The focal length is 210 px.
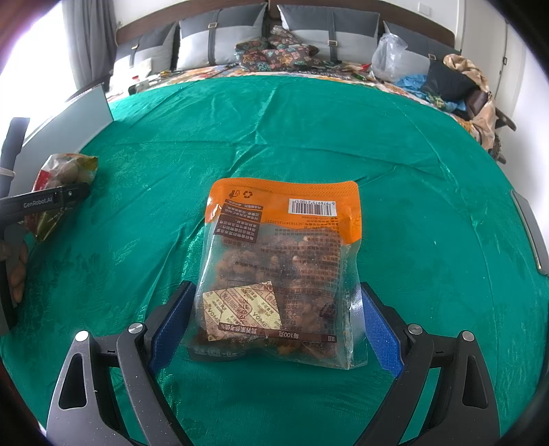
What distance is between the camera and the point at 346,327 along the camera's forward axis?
0.307 ft

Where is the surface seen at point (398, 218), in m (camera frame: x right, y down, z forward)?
(0.101, -0.005, 0.148)

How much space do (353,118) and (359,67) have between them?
2.809 feet

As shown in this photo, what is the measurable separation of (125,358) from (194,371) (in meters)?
0.053

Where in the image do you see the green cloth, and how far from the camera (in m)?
[309, 137], 0.222 m

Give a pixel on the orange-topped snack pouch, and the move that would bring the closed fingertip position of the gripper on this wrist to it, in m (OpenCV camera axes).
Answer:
(280, 271), offset (0.003, -0.014, -0.026)

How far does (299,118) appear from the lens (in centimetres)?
25.5

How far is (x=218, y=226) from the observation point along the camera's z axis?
116 millimetres

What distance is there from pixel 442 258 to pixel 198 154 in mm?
248

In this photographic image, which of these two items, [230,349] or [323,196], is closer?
[230,349]

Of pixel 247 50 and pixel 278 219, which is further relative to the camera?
pixel 247 50

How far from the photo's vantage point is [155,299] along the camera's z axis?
112mm

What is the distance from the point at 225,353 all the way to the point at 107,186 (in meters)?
0.217

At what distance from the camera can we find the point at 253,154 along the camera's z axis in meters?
0.201

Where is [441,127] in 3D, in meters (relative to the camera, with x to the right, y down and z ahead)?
(0.346, -0.200, 0.292)

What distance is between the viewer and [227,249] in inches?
4.28

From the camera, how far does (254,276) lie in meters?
0.101

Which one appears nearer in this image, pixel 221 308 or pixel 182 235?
pixel 221 308

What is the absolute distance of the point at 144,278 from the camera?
0.395 ft
